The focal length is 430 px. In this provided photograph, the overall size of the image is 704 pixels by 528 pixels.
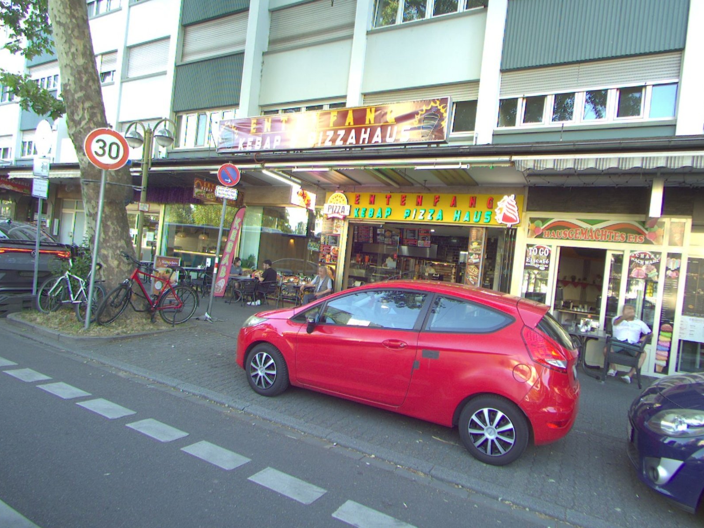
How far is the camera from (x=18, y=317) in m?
7.11

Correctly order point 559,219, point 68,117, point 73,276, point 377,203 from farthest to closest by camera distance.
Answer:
point 377,203 > point 559,219 > point 73,276 > point 68,117

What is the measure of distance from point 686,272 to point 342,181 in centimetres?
729

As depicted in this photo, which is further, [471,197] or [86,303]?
[471,197]

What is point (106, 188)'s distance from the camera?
658 centimetres

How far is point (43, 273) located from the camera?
855 cm

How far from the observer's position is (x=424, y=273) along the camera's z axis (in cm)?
1427

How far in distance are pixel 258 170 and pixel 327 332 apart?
6.71m

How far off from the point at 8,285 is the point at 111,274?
251cm

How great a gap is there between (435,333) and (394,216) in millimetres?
6832

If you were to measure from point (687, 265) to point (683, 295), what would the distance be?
516mm

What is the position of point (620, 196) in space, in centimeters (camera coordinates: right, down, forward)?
(512, -123, 827)

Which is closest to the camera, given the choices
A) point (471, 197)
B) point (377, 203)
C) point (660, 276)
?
point (660, 276)

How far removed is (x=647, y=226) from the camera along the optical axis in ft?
26.1

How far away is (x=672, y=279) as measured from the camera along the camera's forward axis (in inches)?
305

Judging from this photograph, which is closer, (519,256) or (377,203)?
(519,256)

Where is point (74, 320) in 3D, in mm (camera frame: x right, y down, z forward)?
(-4489, 876, 7034)

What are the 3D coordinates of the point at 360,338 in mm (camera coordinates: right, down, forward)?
(86, 713, 4308)

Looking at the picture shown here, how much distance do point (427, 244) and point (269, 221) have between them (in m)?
4.98

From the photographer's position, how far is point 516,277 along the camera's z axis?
911 centimetres

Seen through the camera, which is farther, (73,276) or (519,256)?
(519,256)

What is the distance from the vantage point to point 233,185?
8375mm

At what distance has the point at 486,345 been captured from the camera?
379cm
